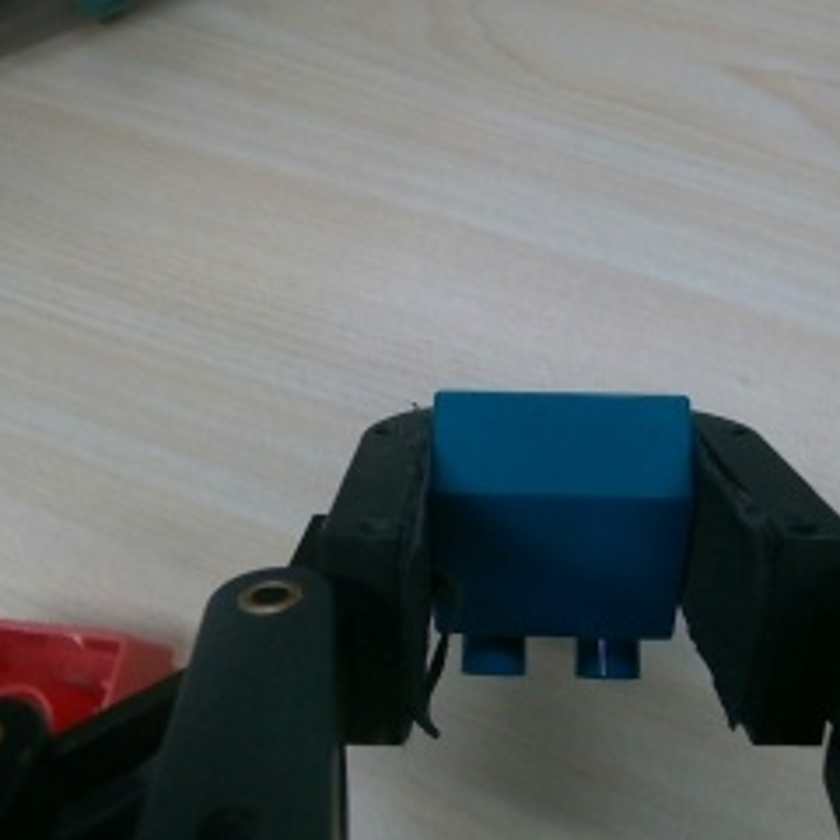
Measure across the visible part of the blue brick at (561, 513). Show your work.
True size: about 3.1 cm
Edges: (561, 393), (561, 635)
Size in the image = 635 - 393 = 242 px
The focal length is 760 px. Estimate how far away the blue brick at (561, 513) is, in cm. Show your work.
Distance = focal length * true size / size in the image = 760 * 3.1 / 242 = 9.7 cm
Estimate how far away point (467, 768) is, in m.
0.134
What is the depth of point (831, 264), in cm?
17.4
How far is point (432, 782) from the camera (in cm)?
13.3
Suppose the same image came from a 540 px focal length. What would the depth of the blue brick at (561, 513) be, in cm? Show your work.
Distance = focal length * true size / size in the image = 540 * 3.1 / 242 = 6.9 cm
